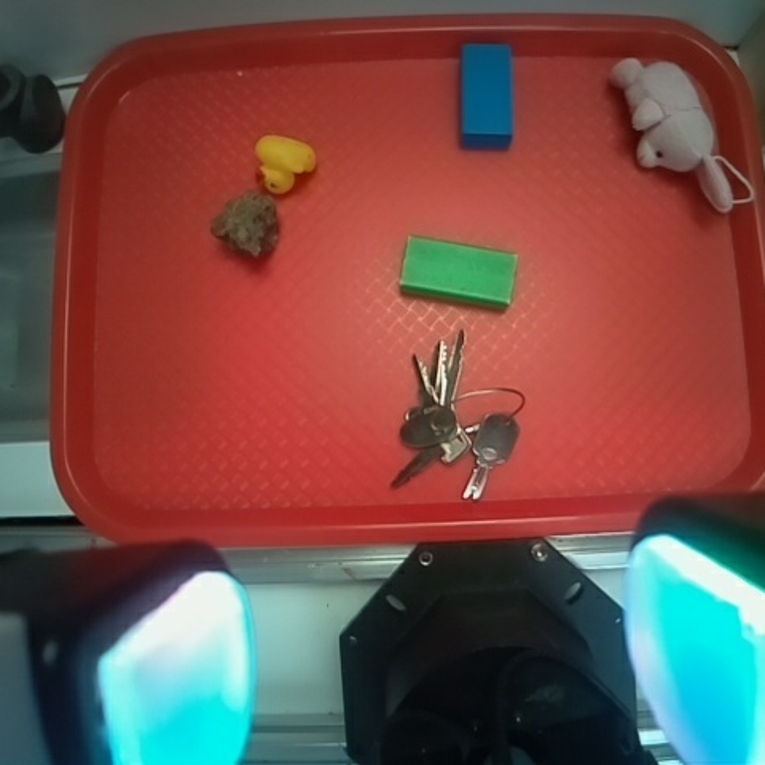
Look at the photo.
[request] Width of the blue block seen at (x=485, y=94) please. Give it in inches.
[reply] Approx. 1.2 inches
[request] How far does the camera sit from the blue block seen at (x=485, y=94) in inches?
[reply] Approx. 11.7 inches
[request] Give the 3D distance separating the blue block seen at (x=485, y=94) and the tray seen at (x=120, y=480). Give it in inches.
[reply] Approx. 11.8 inches
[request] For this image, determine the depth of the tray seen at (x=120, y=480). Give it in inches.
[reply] Approx. 11.2 inches
